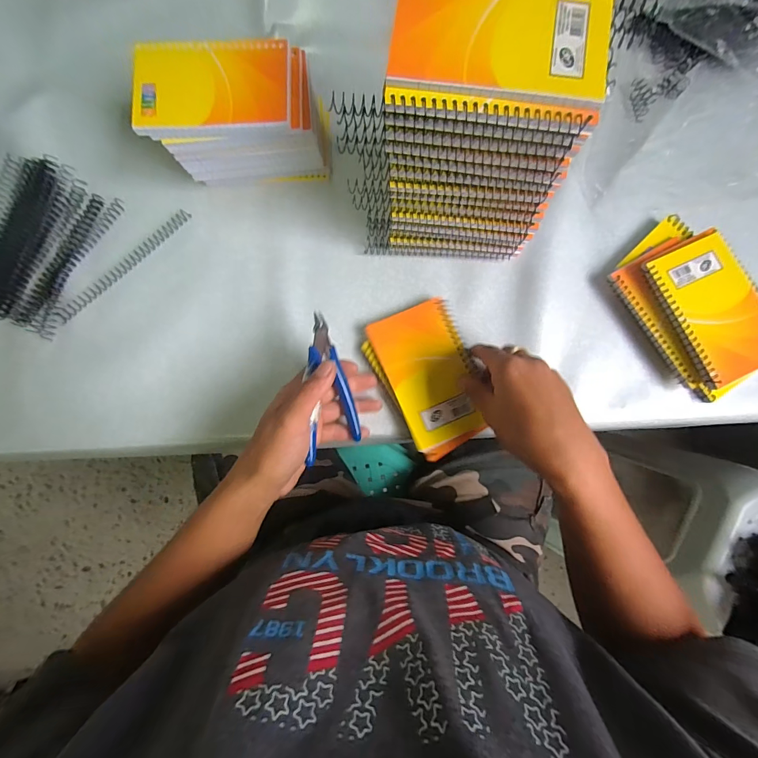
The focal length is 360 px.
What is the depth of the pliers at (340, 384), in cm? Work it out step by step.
Edge pixels: (314, 312), (314, 462)
Real size across the view: about 12.8 cm
Size in pixels = 462 - 312 = 150 px
Distance = focal length * real size / size in pixels = 360 * 12.8 / 150 = 30.7 cm
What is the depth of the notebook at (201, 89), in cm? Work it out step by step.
Edge pixels: (132, 92), (288, 87)
Real size across the view: about 13.3 cm
Size in pixels = sqrt((288 - 132)^2 + (92 - 87)^2) = 156 px
Distance = focal length * real size / size in pixels = 360 * 13.3 / 156 = 30.7 cm
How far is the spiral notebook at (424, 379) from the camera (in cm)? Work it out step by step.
Edge pixels: (394, 313), (455, 449)
Real size across the view: about 14.2 cm
Size in pixels = sqrt((455 - 394)^2 + (449 - 313)^2) = 149 px
Distance = focal length * real size / size in pixels = 360 * 14.2 / 149 = 34.3 cm
